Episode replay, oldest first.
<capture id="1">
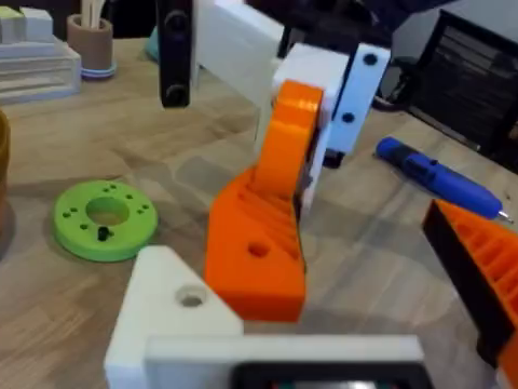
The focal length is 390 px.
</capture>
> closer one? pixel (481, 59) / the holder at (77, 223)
The holder at (77, 223).
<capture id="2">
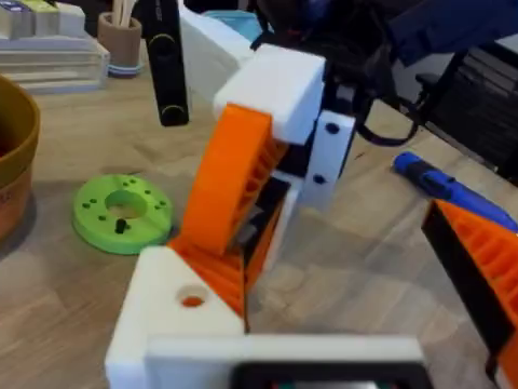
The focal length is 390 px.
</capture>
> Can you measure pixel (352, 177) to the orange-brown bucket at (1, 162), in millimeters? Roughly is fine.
473 mm.
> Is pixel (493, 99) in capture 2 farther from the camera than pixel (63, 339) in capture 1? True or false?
True.
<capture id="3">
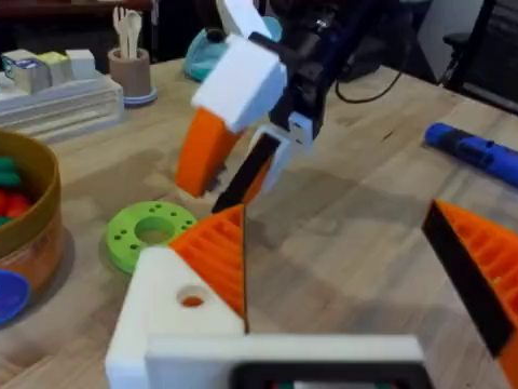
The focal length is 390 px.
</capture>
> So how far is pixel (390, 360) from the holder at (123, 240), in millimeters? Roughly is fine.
303 mm.
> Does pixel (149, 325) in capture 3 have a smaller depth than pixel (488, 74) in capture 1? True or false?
True.
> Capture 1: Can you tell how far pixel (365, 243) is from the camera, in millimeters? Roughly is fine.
470 mm.
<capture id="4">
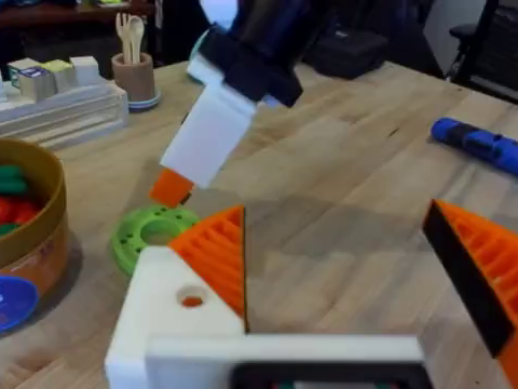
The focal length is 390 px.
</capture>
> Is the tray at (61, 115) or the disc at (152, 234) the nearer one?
The disc.
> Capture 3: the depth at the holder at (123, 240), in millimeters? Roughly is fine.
349 mm.
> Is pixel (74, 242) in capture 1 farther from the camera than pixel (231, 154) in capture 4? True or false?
False.
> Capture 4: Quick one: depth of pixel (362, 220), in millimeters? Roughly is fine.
457 mm.
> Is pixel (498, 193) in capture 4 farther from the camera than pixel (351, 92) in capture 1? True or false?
True.
